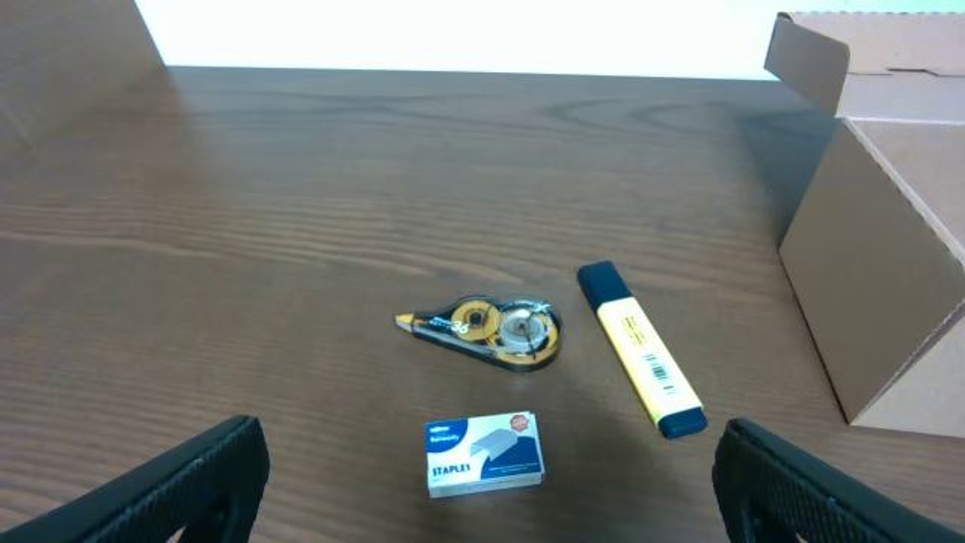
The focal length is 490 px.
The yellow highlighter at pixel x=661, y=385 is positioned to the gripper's right.
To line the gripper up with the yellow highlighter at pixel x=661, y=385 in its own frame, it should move 8.8 cm to the right and 8.7 cm down.
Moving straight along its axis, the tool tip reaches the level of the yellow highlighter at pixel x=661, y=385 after 12.6 cm.
